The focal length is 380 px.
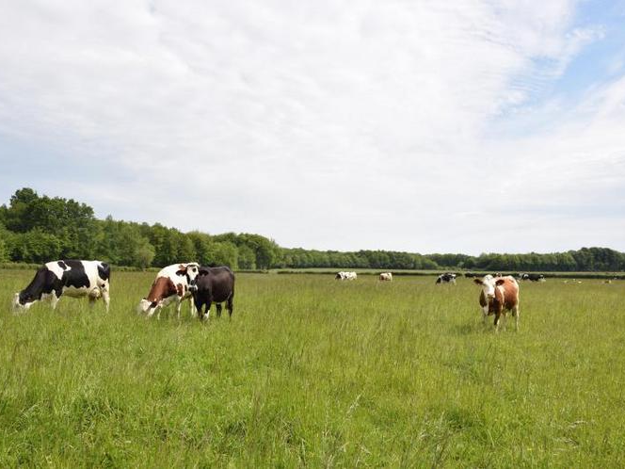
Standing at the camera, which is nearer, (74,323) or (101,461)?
(101,461)

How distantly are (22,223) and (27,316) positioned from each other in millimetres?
86701

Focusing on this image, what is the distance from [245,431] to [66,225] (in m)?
81.1

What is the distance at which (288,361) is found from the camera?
244 inches

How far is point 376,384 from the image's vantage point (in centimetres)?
571

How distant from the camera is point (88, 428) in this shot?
379 cm

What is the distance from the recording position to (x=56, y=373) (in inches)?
183

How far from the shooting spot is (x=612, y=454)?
4.14 metres

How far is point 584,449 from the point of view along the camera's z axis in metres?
4.35

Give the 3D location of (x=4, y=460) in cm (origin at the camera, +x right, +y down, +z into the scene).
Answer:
(-262, 192, 322)

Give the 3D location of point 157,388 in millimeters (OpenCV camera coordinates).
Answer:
(-1956, 1948, 4811)

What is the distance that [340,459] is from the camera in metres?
3.54

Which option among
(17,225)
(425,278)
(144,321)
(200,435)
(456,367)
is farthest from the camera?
(17,225)

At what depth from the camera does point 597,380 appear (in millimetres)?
6771

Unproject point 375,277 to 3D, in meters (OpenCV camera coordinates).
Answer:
(8.12, 5.59, 49.55)

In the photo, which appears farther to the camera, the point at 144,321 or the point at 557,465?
the point at 144,321

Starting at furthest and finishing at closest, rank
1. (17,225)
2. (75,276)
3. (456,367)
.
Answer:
1. (17,225)
2. (75,276)
3. (456,367)

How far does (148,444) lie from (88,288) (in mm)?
9941

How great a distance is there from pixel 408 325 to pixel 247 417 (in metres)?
6.59

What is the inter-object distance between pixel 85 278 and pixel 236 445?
33.6 feet

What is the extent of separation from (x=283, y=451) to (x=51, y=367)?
11.3 feet

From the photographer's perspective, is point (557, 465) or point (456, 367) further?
point (456, 367)

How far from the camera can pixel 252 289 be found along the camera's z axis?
18777mm
